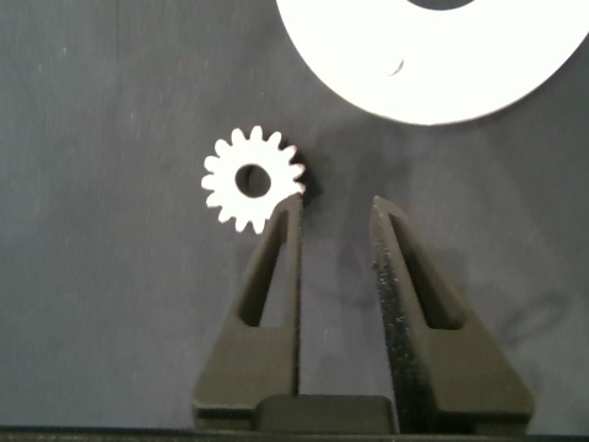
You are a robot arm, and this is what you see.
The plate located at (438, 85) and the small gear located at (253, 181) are 3.6 in apart.
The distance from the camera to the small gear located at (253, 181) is 7.3 in.
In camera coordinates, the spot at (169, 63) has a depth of 7.1 in.
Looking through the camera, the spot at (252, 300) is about 3.3 in away.
